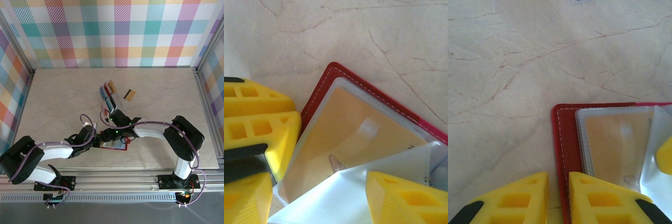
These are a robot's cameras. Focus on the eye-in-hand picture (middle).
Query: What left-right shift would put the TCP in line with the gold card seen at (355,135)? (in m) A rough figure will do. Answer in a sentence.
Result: Taken left-right from the claw, the gold card seen at (355,135) is located 0.02 m to the right.
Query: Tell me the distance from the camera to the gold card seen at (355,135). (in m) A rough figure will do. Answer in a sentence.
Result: From the viewpoint of this photo, the gold card seen at (355,135) is 0.10 m away.
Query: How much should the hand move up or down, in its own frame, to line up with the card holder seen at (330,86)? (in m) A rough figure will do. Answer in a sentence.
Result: From the hand camera's perspective, the card holder seen at (330,86) is offset from the gripper centerline by 0.04 m up.
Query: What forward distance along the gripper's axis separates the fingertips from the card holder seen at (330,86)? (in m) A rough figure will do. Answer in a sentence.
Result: Counting only the direction the gripper points, the card holder seen at (330,86) is ahead of the jaw tips by 0.04 m.
